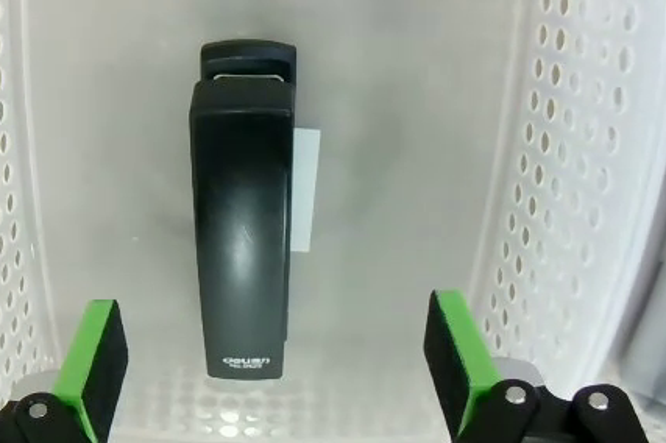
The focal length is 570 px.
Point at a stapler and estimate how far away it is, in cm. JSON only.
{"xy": [244, 240], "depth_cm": 16.9}
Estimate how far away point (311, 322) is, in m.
0.230
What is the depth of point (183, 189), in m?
0.212
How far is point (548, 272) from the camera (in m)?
0.178
